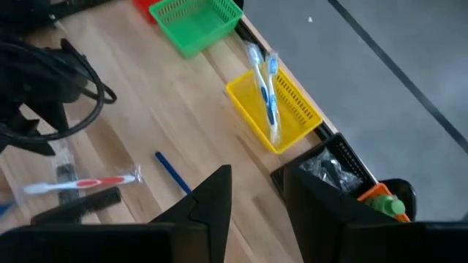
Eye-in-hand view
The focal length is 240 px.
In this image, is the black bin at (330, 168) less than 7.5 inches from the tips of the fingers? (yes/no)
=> No.
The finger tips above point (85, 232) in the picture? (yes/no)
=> Yes.
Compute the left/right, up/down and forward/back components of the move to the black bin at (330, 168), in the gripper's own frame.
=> Move the gripper 5.8 inches right, 5.8 inches down and 10.4 inches forward.
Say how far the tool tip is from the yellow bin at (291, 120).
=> About 14.8 inches from the yellow bin at (291, 120).
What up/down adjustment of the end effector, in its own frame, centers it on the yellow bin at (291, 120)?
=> Go 3.5 inches down.
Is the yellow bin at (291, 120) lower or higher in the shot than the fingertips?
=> In the shot, the yellow bin at (291, 120) appears higher than the fingertips.
